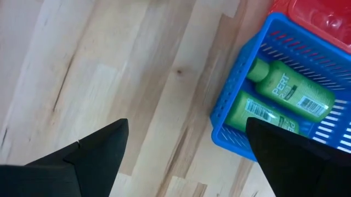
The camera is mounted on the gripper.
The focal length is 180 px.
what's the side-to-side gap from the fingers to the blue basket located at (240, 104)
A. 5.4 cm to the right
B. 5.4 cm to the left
A. 5.4 cm to the right

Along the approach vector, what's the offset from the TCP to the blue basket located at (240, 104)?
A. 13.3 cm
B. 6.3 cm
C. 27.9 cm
B. 6.3 cm

